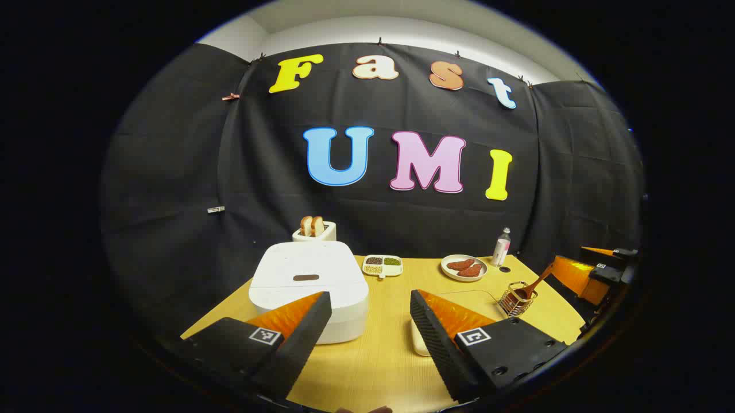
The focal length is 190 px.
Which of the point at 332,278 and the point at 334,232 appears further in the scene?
the point at 334,232

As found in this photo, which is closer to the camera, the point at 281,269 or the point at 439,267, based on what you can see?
the point at 281,269

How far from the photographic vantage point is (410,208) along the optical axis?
0.82m

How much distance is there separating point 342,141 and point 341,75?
44.0cm

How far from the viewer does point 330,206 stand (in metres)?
0.85

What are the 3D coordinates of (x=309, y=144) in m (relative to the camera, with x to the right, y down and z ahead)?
(-0.280, -0.354, 0.798)

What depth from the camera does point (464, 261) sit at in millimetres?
691

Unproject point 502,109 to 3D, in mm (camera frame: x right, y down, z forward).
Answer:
(732, -623, 641)

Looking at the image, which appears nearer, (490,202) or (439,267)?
(439,267)

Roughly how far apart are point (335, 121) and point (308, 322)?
88.0 cm

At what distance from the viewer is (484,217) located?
0.80 m

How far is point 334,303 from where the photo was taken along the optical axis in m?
0.26

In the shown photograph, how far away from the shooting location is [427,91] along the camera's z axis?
0.68 meters

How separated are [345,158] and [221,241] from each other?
834 millimetres

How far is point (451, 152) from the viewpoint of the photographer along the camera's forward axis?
0.75 meters

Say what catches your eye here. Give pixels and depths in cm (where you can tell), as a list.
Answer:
- dark button [305, 277]: 32.6 cm
- chopstick holder [517, 299]
- wooden spoon [541, 277]
- worktop [379, 355]

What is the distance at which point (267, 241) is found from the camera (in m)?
0.87

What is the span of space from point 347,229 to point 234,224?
0.63 metres
